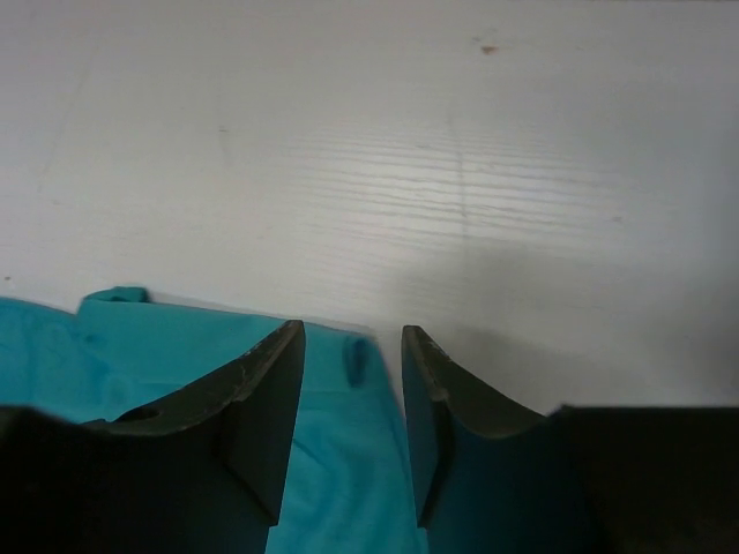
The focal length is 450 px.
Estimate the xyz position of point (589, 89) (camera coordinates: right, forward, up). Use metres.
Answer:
(0.092, 0.188, 0.082)

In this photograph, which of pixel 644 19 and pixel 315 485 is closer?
pixel 644 19

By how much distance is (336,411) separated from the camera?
226 mm

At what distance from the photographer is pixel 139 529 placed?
0.051 meters

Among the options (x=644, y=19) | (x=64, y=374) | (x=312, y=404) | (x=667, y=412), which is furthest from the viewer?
(x=64, y=374)

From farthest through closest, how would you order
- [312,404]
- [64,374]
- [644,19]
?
[64,374], [312,404], [644,19]

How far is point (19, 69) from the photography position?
10.45 inches

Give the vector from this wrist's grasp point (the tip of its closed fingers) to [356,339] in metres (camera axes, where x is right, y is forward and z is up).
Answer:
(0.000, 0.068, -0.010)

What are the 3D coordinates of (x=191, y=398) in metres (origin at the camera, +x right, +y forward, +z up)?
(-0.033, 0.083, -0.021)

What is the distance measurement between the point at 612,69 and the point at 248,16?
0.172 m

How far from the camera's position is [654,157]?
184 mm

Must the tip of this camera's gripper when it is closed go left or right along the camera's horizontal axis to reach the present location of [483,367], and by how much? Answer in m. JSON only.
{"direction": "right", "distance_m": 0.059}

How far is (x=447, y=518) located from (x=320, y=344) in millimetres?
153

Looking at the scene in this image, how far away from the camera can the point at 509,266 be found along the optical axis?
20.3cm

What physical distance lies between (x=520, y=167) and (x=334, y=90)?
0.095m

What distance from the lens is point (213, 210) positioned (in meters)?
0.239

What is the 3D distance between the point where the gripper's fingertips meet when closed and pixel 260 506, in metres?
0.066

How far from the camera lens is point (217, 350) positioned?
0.777ft

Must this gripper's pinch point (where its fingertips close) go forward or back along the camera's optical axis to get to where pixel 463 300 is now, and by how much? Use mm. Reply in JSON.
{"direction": "forward", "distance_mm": 60}

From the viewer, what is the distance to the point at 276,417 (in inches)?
4.18

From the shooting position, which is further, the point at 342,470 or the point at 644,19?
the point at 342,470

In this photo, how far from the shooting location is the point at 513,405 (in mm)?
80

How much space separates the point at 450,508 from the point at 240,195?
7.91 inches

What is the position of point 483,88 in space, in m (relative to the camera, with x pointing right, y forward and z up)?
(0.050, 0.199, 0.087)

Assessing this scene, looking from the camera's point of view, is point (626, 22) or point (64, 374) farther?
point (64, 374)

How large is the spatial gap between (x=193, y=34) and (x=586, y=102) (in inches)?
7.72

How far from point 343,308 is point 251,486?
143 millimetres
